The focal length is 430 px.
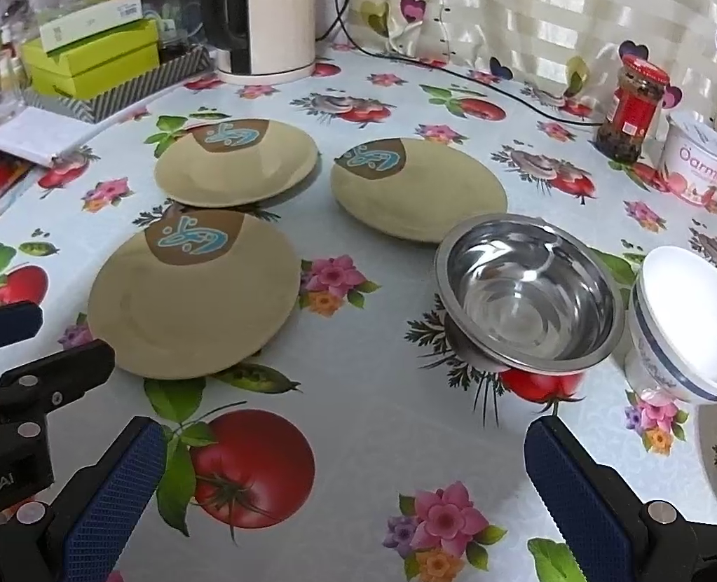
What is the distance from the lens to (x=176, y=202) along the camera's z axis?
0.34 metres

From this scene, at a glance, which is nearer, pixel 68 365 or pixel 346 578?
pixel 68 365

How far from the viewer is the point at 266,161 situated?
1.239 ft

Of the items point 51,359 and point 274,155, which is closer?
point 51,359

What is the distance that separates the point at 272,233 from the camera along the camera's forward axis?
305 mm

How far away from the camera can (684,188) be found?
419 mm

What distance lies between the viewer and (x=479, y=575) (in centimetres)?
17.3

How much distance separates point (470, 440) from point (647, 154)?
53.5 cm

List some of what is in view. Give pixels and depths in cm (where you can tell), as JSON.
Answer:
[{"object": "white bowl", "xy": [694, 335]}, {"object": "steel bowl", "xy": [530, 300], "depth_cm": 29.0}]

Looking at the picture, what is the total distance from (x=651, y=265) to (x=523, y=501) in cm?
15.9

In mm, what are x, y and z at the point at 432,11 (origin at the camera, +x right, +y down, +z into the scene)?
(116, -422, 547)

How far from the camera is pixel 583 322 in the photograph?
10.11 inches

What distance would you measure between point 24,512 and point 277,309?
0.21 metres

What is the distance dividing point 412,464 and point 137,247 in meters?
0.24

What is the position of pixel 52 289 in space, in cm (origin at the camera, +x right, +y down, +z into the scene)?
(-23.6, -0.2, 27.4)

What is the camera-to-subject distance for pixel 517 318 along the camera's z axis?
0.28m

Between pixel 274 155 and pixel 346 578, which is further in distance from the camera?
pixel 274 155

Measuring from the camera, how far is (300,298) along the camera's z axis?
11.13 inches
